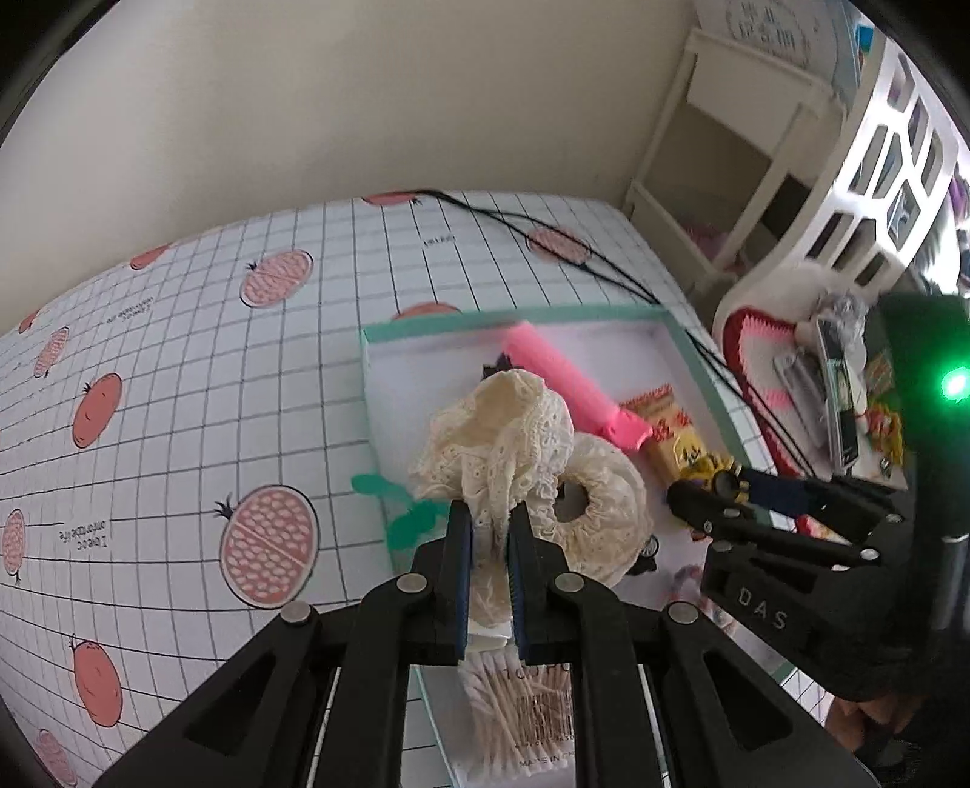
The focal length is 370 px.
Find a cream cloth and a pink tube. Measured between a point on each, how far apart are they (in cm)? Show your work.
Cream cloth: pixel (503, 447), depth ~ 11.6 cm
Pink tube: pixel (594, 414), depth ~ 20.4 cm
Difference across the image ~ 5.7 cm
Depth difference = 20.4 - 11.6 = 8.8 cm
Total distance = sqrt(difference across the image**2 + depth difference**2) = sqrt(5.7**2 + 8.8**2) = 10.5 cm
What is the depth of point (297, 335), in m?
0.232
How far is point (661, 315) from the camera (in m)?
0.261
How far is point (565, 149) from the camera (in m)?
0.386
